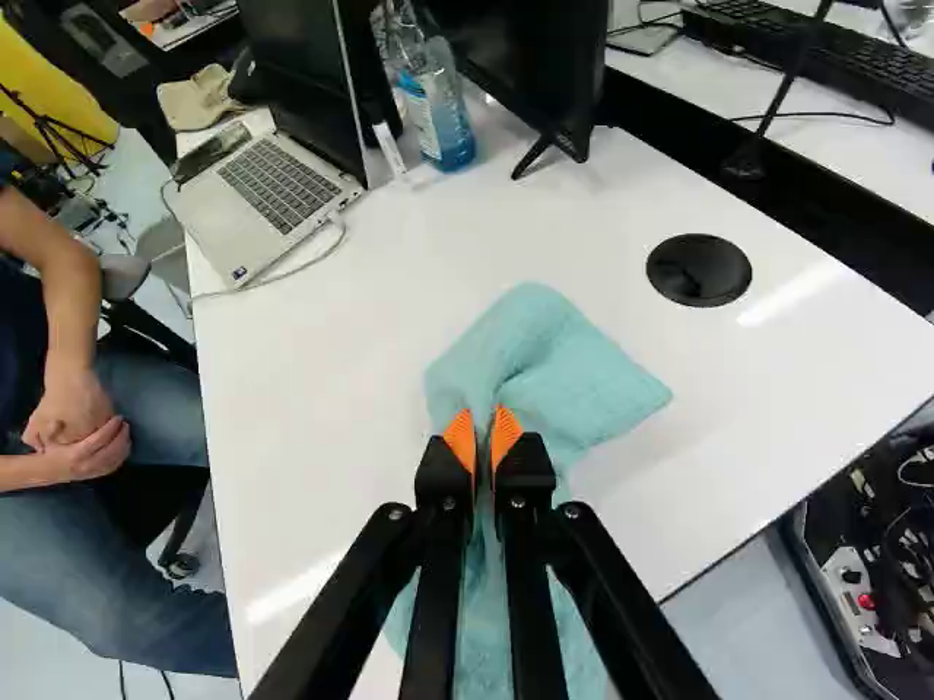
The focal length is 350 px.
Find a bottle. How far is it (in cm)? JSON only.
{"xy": [426, 73], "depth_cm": 38.3}
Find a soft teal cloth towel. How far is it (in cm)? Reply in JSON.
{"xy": [533, 358], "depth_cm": 21.7}
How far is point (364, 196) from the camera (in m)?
0.492
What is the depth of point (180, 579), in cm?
105.4
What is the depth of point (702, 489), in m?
0.245
